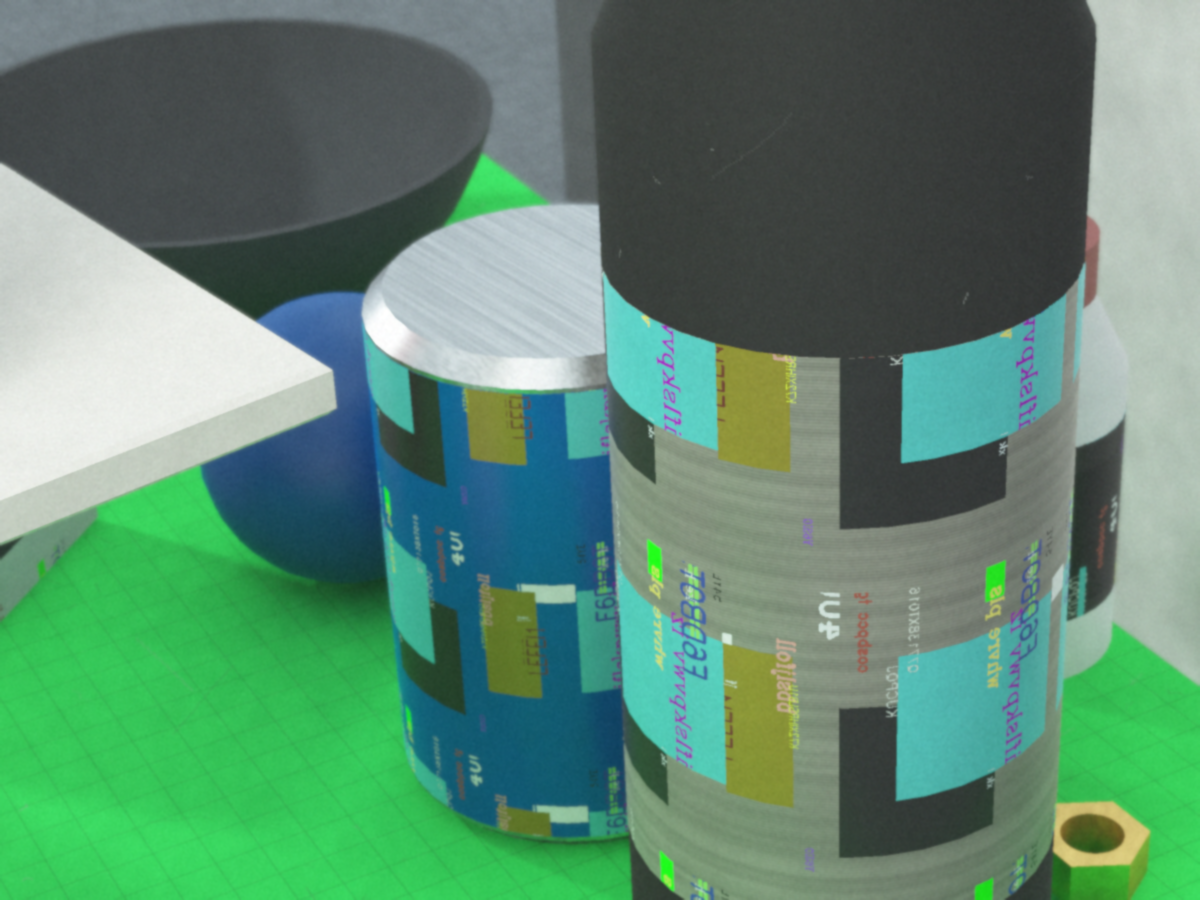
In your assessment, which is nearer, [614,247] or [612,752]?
[614,247]

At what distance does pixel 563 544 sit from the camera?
19.13 inches

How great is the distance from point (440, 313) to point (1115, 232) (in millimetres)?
472

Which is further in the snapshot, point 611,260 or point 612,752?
point 612,752

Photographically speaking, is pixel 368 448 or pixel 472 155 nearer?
pixel 368 448

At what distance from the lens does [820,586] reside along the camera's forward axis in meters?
0.402

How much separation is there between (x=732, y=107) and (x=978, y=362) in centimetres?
5.4

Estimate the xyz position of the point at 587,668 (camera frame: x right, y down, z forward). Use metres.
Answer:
(-0.002, 0.042, 0.500)

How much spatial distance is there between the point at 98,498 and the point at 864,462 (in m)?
0.114

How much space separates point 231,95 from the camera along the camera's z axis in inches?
31.14

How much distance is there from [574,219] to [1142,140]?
1.344ft

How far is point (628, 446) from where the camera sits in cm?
41.5

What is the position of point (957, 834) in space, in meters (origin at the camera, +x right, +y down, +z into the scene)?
(0.058, 0.063, 0.430)

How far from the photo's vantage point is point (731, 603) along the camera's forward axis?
16.12 inches

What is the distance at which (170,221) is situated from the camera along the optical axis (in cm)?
77.9

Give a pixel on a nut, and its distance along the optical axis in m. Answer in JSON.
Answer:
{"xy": [1098, 852], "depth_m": 0.515}

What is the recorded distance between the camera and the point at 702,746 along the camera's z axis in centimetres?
42.8

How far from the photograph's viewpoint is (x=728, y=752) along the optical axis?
42.4 cm
